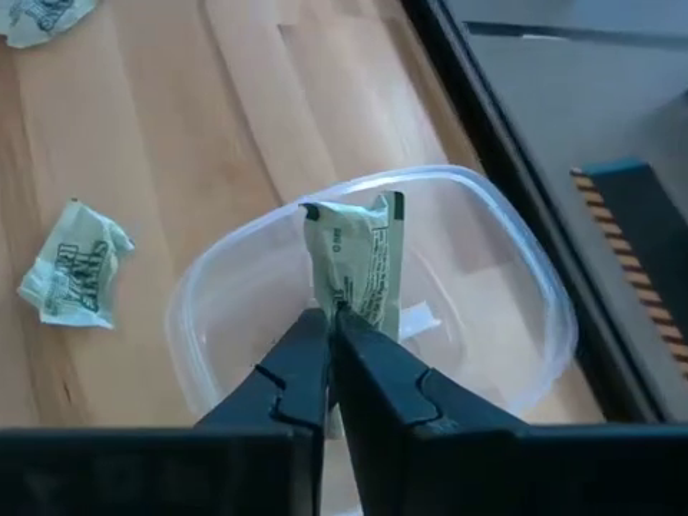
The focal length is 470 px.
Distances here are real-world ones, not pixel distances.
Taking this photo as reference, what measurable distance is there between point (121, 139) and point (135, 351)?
0.092m

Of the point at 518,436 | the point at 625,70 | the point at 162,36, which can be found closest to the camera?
the point at 518,436

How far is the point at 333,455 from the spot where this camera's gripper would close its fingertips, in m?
0.089

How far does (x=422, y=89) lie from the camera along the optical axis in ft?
0.938

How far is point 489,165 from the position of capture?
0.908ft

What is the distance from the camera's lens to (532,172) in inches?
10.58

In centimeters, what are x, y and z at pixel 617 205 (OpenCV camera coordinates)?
(98.4, -19.0, 179.4)

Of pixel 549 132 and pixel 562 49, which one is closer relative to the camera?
pixel 549 132

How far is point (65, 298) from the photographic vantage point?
14.8 cm

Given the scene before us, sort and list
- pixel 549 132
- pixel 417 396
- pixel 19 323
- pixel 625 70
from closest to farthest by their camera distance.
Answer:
pixel 417 396 < pixel 19 323 < pixel 549 132 < pixel 625 70

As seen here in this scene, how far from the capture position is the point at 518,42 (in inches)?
77.93

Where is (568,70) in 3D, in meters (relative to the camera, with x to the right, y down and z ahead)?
(0.928, -0.780, 2.037)

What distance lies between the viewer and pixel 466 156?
278 millimetres

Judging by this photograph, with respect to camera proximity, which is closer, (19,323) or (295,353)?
(295,353)

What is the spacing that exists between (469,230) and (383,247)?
15.9 cm

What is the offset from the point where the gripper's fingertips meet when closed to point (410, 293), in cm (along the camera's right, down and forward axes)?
(3.1, -0.2, 11.3)

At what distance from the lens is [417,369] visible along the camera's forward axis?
7.6cm

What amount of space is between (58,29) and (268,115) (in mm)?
102

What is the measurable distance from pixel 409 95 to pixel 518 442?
26.7 cm

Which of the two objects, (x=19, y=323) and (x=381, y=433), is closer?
(x=381, y=433)

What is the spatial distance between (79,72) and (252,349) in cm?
14.4

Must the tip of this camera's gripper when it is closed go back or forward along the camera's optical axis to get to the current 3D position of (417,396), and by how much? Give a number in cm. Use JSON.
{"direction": "back", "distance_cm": 4.3}

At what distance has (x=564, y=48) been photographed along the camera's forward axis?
2.104m

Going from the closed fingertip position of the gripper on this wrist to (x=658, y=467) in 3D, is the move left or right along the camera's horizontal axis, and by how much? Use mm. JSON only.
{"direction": "right", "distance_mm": 25}

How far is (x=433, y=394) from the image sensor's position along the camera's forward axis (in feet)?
0.220

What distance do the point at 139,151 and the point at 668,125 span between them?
2.555 m

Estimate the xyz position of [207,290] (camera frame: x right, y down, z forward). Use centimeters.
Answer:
(-5.5, 1.3, 18.1)
